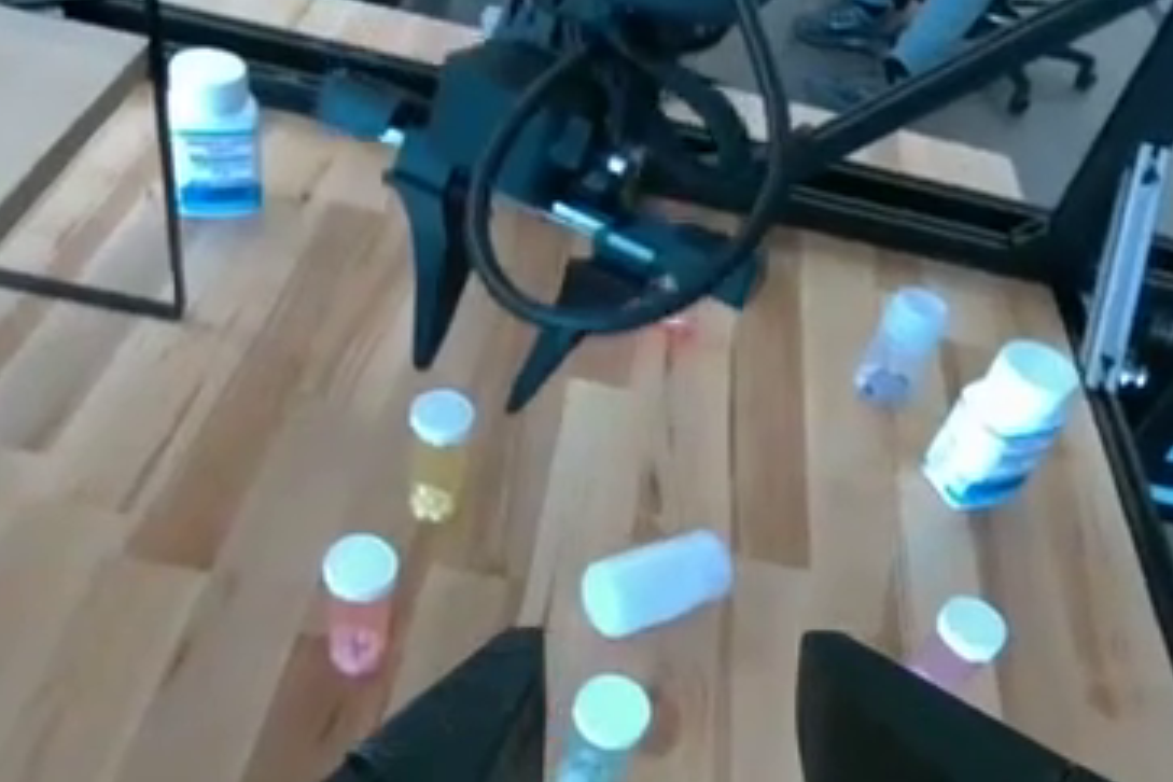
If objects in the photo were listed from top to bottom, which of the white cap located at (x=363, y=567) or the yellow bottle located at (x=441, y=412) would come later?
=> the white cap
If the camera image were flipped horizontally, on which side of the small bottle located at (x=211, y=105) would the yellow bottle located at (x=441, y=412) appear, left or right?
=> left
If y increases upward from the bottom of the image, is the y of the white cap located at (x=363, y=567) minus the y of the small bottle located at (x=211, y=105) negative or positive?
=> negative
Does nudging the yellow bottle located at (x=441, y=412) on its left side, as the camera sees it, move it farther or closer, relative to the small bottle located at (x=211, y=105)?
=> farther
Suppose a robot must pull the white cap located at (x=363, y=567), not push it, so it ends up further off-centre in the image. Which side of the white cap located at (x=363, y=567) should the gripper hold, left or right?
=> left
